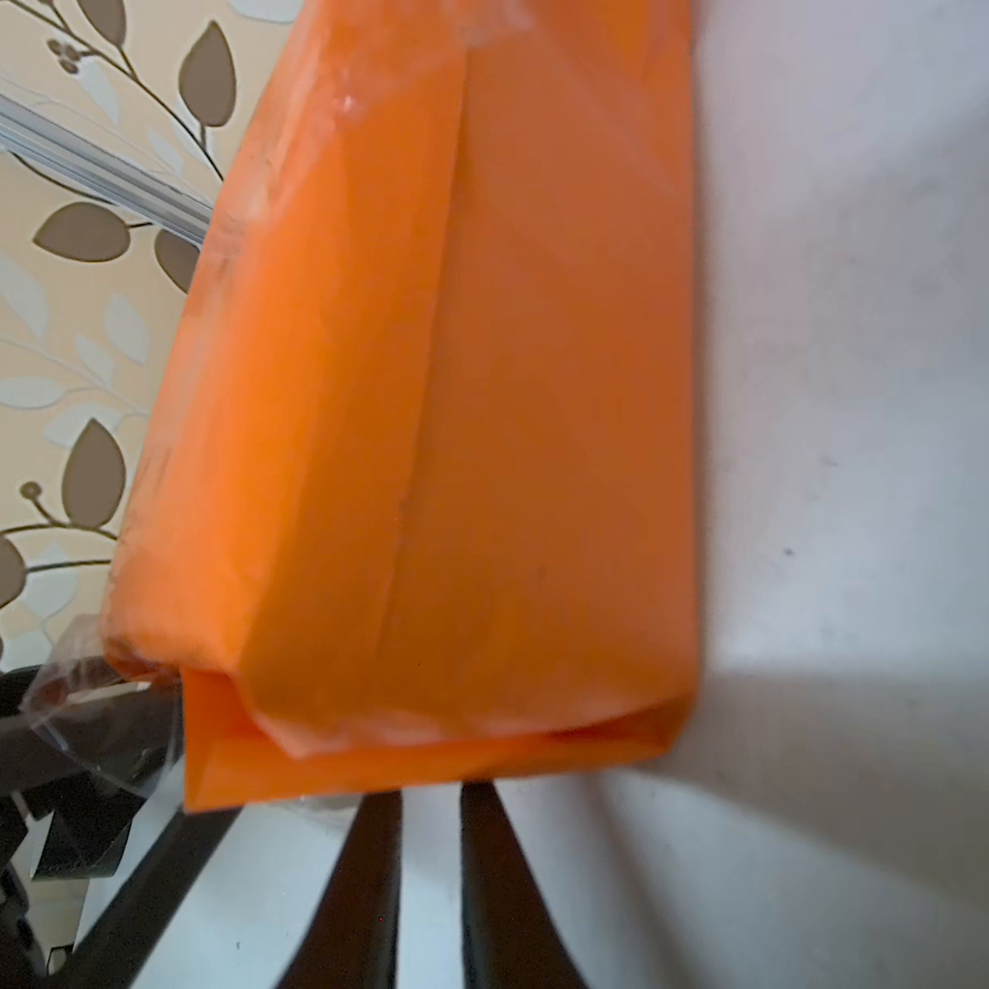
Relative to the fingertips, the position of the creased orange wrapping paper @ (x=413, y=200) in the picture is higher.
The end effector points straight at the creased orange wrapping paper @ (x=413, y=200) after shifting 0.2 cm left and 8.7 cm up.
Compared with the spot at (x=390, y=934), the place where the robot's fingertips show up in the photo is higher.
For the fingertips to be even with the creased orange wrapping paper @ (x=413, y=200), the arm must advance 1.1 cm.
